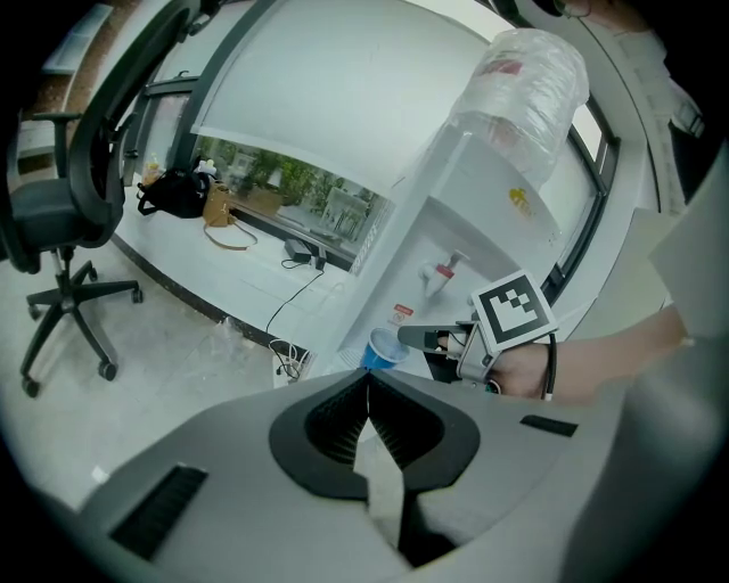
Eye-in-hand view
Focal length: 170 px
### Give me the range from the camera to the spot at (342,159).
0.686 metres.

### Depth estimate for the spot at (223,268), please.
0.532 metres.

### Is the spot at (309,155) further away from the camera than the spot at (522,301)? (Y/N)
Y.

### Guess how far the spot at (475,329) is from the lens.
0.148 metres.

### Could you estimate how far the spot at (435,152) is from the camera?
0.162 metres.

